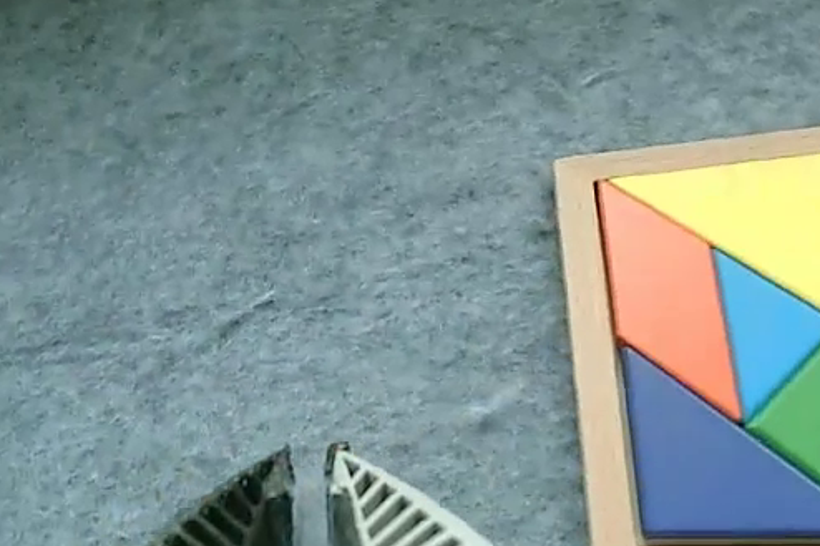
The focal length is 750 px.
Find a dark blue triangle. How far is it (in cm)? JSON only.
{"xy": [711, 482], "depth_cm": 17.3}
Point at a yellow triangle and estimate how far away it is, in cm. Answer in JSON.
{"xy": [785, 216], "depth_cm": 19.3}
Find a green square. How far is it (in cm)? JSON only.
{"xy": [810, 424], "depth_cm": 17.3}
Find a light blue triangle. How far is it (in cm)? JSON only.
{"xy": [774, 329], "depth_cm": 18.3}
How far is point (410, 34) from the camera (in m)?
0.262
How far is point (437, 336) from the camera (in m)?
0.215
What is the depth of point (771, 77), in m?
0.220
